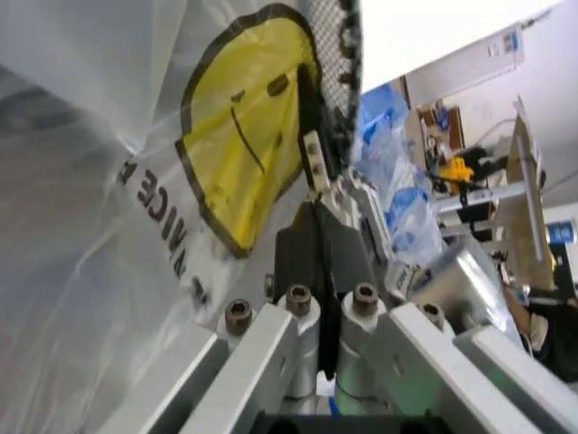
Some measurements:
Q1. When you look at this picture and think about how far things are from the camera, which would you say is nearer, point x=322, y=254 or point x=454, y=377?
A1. point x=454, y=377

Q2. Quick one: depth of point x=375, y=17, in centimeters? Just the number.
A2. 50.6

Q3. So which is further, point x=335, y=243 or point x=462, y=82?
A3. point x=462, y=82

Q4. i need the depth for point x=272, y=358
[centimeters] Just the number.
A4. 6.9

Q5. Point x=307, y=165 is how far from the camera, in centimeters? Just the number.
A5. 18.6

